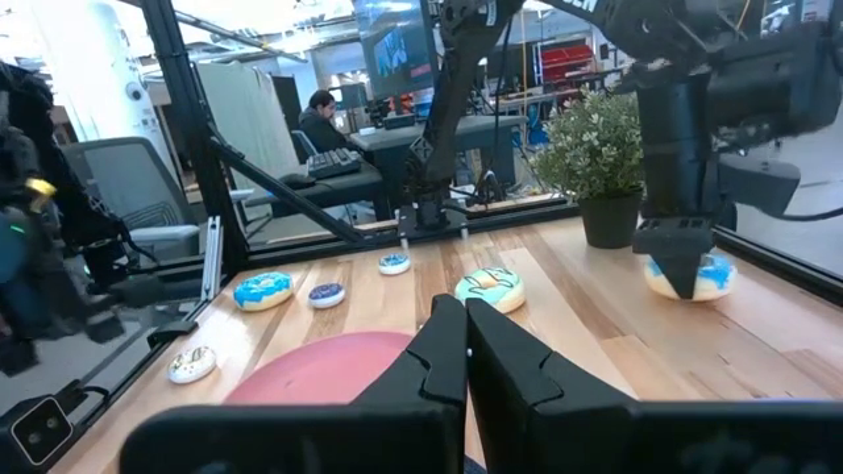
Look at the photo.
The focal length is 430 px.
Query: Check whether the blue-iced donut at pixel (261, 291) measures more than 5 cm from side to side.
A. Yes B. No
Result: A.
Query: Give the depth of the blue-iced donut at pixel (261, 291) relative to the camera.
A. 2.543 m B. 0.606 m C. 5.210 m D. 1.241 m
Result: B.
